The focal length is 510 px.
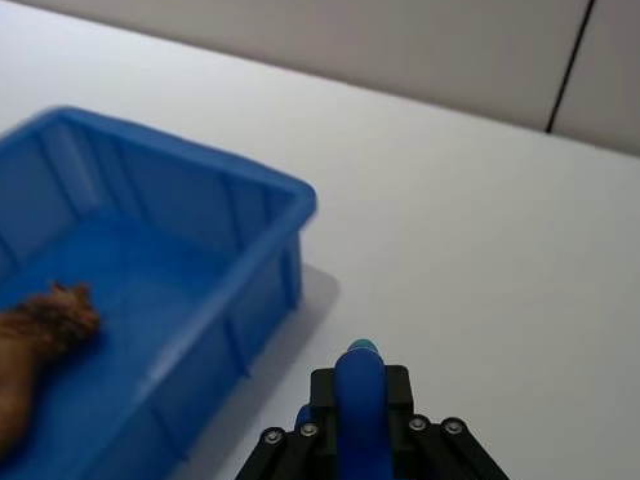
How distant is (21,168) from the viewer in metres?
0.288

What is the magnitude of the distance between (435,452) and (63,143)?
10.78 inches

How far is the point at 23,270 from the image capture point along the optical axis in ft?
0.998

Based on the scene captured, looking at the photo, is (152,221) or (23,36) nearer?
(152,221)

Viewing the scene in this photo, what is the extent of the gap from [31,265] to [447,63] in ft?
1.090

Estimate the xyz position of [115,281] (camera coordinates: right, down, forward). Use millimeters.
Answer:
(-118, 24, 298)

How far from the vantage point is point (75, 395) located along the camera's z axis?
249 mm

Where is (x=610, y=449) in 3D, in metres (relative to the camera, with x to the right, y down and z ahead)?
(0.133, 0.096, 0.222)

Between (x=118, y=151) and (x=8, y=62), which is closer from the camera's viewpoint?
(x=118, y=151)

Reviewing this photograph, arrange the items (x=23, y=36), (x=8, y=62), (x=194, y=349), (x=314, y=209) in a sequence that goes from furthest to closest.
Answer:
(x=23, y=36) > (x=8, y=62) > (x=314, y=209) > (x=194, y=349)

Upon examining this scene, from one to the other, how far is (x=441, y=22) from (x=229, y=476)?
1.142ft

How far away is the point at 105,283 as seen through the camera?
298 mm

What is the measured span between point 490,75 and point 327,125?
0.445 ft

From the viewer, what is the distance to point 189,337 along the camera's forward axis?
7.44 inches

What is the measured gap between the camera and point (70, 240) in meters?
0.321

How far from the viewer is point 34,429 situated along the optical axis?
0.779 feet

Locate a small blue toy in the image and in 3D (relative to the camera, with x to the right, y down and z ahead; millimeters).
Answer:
(361, 421), at (13, 56, 156)

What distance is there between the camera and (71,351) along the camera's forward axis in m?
0.265
